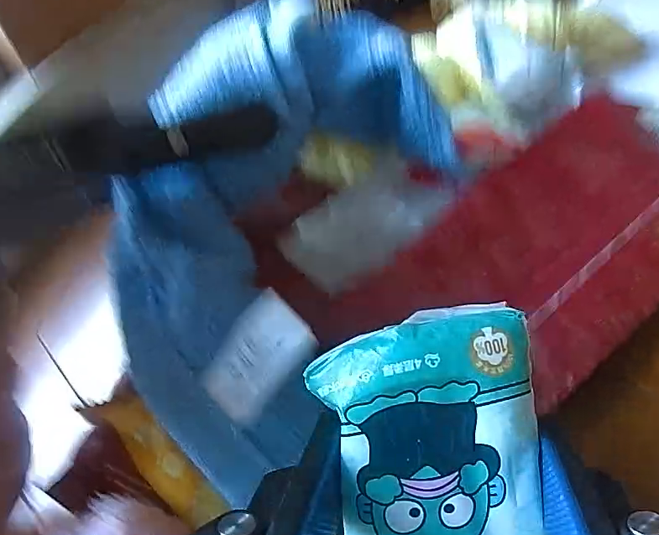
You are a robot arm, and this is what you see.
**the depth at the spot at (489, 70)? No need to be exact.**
20 centimetres

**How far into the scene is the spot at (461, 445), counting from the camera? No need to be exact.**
10 centimetres

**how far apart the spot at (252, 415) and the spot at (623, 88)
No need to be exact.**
24 centimetres

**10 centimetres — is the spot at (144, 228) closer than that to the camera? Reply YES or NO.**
NO

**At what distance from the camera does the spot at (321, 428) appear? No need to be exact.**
11 centimetres

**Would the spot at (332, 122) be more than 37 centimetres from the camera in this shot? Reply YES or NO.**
NO

